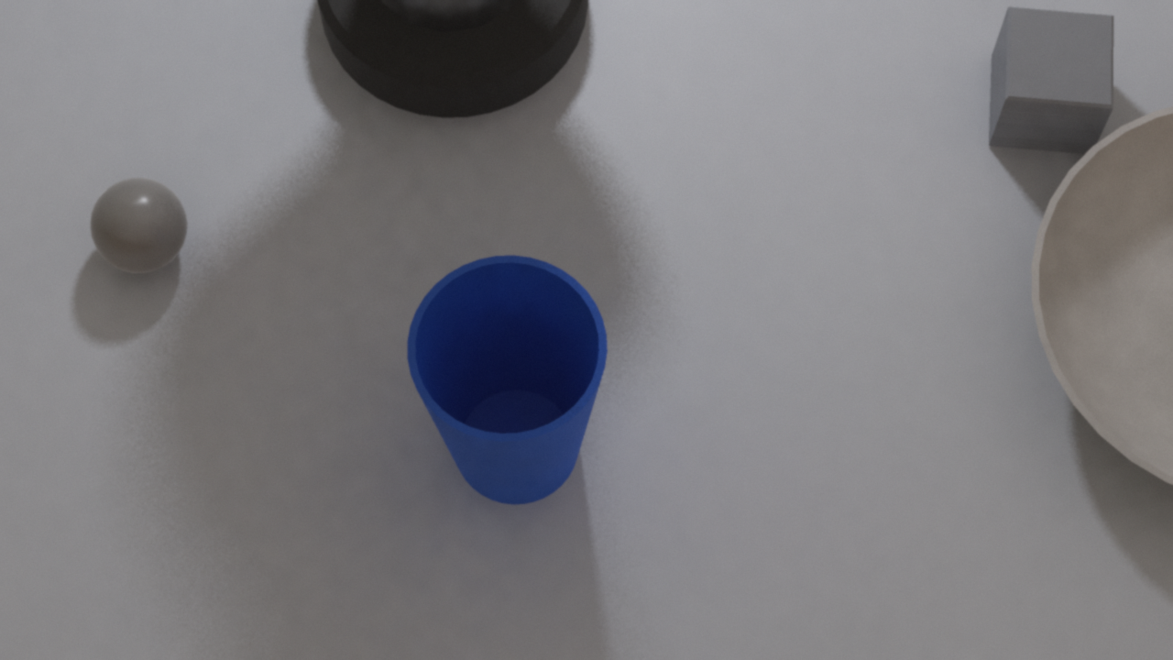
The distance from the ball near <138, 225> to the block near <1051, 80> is 38.1 cm.
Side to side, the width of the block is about 5.3 cm.
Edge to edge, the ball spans 3.9 cm.
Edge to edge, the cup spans 7.1 cm.
